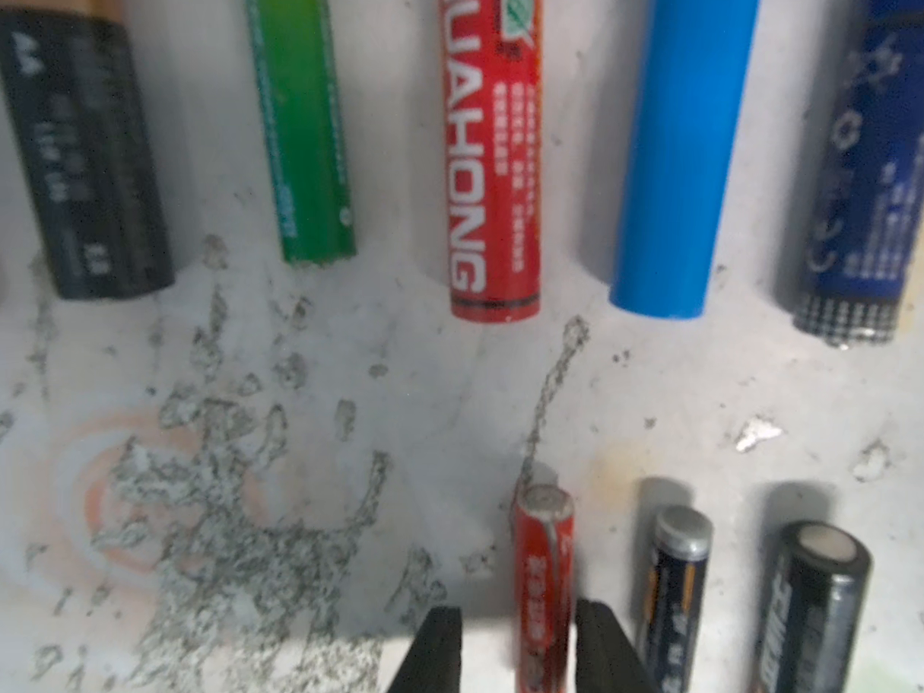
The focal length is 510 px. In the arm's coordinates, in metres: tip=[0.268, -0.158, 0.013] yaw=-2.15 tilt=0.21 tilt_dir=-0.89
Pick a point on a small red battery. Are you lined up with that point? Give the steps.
Small red battery: pixel (544, 624)
Going straight down, the gripper lands at: (520, 606)
Error right in the image ≈ 0.003 m
Error up in the image ≈ 0.002 m
Image right, in the arm's axes = (cos(yaw), sin(yaw)) = (cos(-2.15), sin(-2.15)) = (-0.547, -0.837)
Image up, in the arm's axes = (-sin(yaw), cos(yaw)) = (0.837, -0.547)
Move = error right × image right + error up × image up = 0.003 × (-0.547, -0.837) + 0.002 × (0.837, -0.547) = (0.000, -0.004) m
Target = tip + move = (0.268, -0.158) + (0.000, -0.004) = (0.268, -0.162) m
Length of the move = √(0.000² + (-0.004)²) = 0.004 m
Lined up (within 0.02 m)? 0.004 < 0.02, so yes
